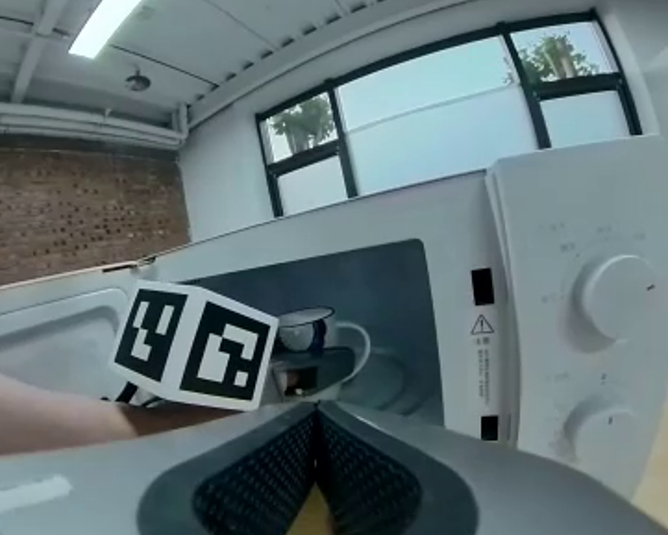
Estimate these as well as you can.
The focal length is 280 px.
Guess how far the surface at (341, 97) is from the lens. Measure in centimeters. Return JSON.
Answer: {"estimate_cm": 243.2}
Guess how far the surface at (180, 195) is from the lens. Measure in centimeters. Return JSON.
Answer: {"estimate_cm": 304.9}
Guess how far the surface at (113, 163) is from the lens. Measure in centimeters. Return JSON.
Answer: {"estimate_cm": 231.5}
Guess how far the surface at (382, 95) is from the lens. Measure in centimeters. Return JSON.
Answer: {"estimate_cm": 228.9}
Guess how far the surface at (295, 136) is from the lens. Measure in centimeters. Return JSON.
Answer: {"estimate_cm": 268.2}
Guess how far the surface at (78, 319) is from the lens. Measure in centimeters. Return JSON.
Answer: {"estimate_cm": 21.0}
